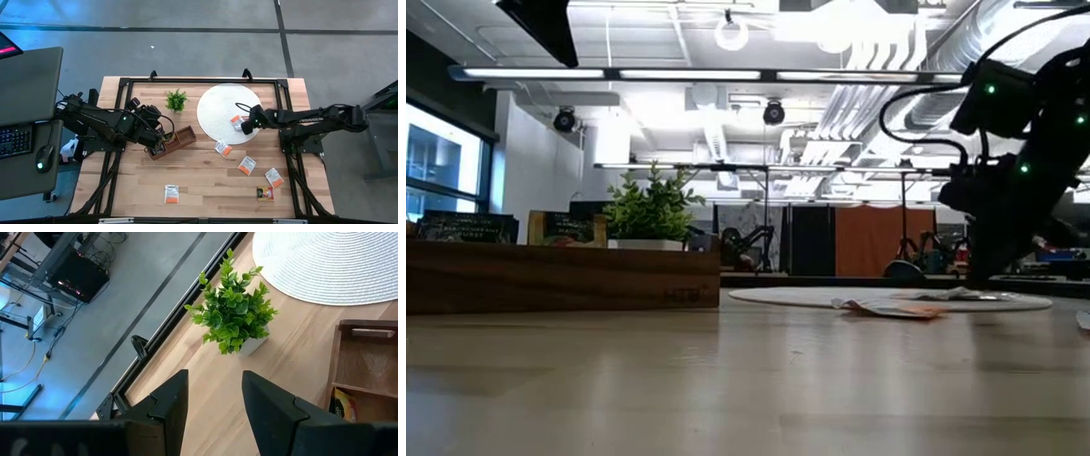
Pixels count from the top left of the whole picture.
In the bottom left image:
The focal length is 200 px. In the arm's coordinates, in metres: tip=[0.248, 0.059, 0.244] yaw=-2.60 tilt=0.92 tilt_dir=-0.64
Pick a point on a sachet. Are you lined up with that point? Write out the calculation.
Sachet: pixel (343, 406)
Spot straight below the gripper: (280, 425)
Error right in the image ≈ 0.077 m
Error up in the image ≈ 0.008 m
Image right, in the arm's axes = (cos(yaw), sin(yaw)) = (cos(-2.60), sin(-2.60)) = (-0.857, -0.516)
Image up, in the arm's axes = (-sin(yaw), cos(yaw)) = (0.516, -0.857)
Move = error right × image right + error up × image up = 0.077 × (-0.857, -0.516) + 0.008 × (0.516, -0.857) = (-0.062, -0.047) m
Goal = tip + move = (0.248, 0.059) + (-0.062, -0.047) = (0.186, 0.012) m
Distance to move = √((-0.062)² + (-0.047)²) = 0.078 m
Lined up (within 0.02 m)? 0.078 ≥ 0.02, so no
